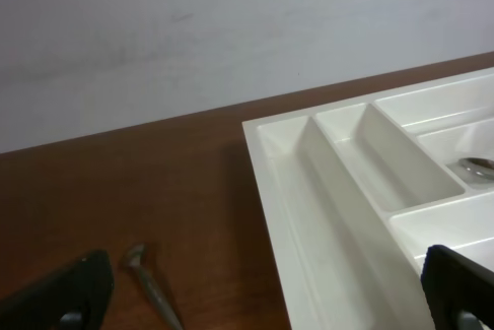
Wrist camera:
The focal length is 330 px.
[request] I need the offset from my fingertips to the shiny metal handle at (152, 289) along my own left/right, up/down and forward/back axes. Answer in metres.
[reply] 0.103 to the left, 0.168 down and 0.134 forward
[request] Which way is the utensil at (134, 254), left or right of the gripper jaws?
[reply] left
[request] What advance is still needed to bring the fingertips level with the utensil at (134, 254)? Answer in metres.
[reply] 0.175
